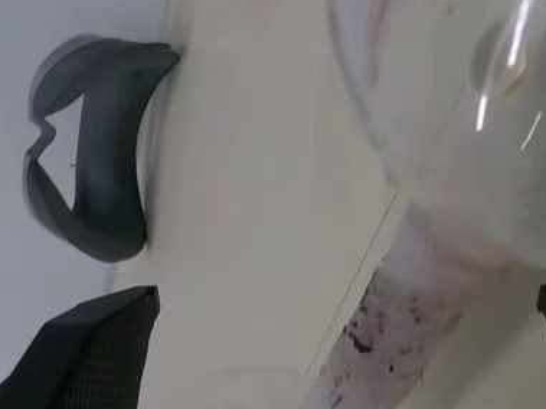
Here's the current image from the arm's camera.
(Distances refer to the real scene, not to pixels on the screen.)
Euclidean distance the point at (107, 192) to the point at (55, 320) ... 356 millimeters
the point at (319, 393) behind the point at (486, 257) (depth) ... 21 millimeters
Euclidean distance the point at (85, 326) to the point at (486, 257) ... 66 millimeters
